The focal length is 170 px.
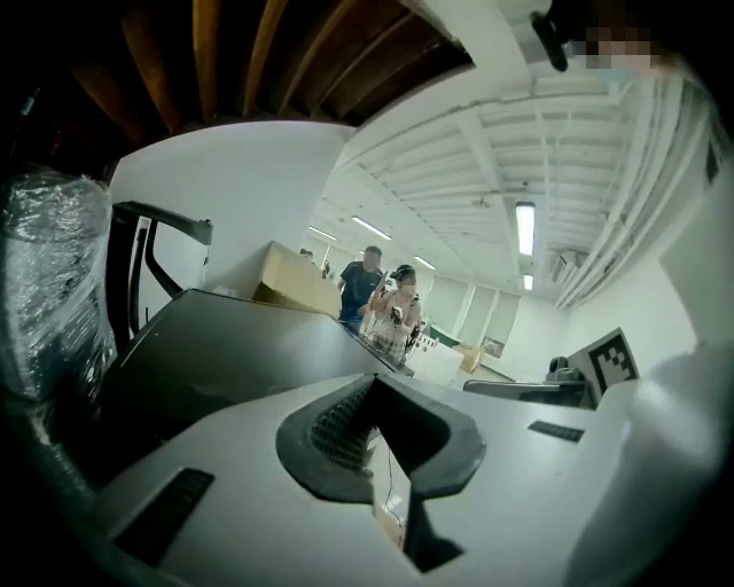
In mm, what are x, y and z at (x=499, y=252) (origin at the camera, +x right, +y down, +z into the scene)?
(2615, -820, 2978)

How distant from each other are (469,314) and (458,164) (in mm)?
4614

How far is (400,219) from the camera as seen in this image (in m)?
3.414

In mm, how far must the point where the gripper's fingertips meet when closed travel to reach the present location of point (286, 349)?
333

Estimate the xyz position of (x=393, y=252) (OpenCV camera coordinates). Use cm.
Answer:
(72.9, -124.3, 519.0)

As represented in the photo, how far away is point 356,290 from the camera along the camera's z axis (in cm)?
193.9

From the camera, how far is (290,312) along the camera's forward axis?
631 millimetres

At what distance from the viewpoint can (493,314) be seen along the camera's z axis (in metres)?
4.619

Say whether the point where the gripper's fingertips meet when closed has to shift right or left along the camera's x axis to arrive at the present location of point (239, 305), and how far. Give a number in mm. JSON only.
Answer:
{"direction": "left", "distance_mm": 435}

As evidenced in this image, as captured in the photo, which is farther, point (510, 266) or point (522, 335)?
point (522, 335)

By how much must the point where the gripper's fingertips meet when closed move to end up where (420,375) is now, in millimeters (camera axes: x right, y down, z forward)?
(944, 1515, 2925)

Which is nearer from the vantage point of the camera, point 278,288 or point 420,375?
point 278,288

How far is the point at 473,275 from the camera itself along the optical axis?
4818 millimetres

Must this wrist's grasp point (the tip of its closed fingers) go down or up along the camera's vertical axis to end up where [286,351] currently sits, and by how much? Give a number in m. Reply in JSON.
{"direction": "down", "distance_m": 0.078}

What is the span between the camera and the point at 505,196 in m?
1.366

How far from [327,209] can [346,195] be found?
106.1 cm

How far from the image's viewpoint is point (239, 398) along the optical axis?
0.597 ft

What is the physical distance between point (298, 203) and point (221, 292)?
95.8 cm

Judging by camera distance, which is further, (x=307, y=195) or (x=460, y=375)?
(x=460, y=375)

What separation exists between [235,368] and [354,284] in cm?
172.5

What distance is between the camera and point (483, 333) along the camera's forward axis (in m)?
4.554

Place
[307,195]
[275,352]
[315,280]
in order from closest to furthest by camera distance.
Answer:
[275,352], [315,280], [307,195]

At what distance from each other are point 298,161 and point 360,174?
48.42 inches

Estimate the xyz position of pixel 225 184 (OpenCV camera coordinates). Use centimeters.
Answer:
(-106.1, -80.3, 91.8)

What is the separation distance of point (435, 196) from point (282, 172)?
2.016m

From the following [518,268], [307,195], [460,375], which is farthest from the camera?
[460,375]

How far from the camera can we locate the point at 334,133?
1291mm
